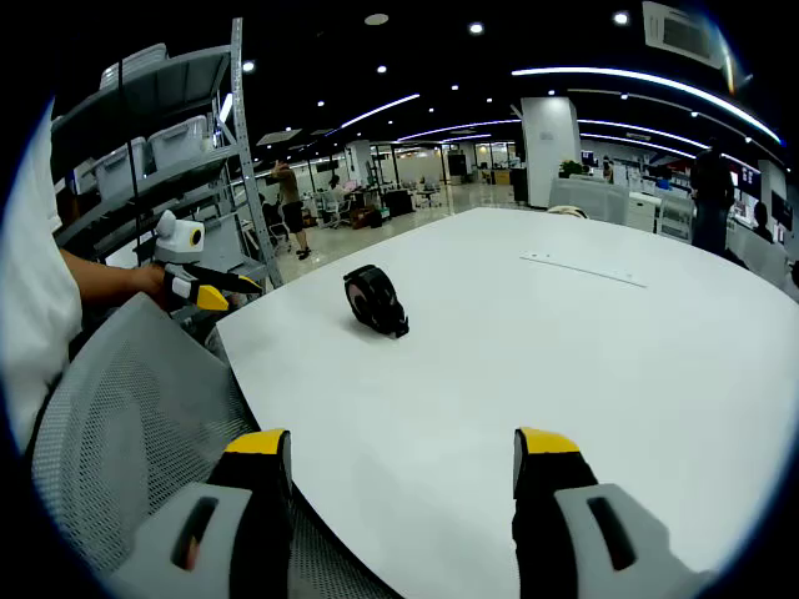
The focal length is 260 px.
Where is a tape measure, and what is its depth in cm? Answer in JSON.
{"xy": [372, 300], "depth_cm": 35.0}
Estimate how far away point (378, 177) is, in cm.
541.1
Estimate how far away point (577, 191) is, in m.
1.009
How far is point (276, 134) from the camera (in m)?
3.987
